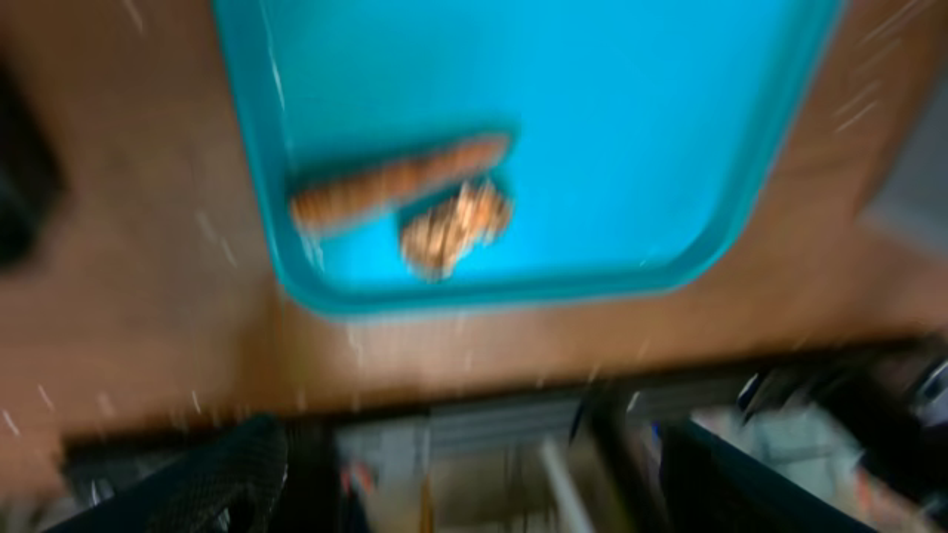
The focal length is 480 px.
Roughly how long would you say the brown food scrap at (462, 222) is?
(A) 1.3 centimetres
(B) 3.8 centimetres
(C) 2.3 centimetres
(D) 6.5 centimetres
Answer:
D
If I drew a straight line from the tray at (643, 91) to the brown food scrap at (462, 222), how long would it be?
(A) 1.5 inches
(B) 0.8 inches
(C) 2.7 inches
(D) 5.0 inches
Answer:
D
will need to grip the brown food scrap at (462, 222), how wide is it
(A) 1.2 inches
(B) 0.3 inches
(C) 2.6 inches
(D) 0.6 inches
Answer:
A
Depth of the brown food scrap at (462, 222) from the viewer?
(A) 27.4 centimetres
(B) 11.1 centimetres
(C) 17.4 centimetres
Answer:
A
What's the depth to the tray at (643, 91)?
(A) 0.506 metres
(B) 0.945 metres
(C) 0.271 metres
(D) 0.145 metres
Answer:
C
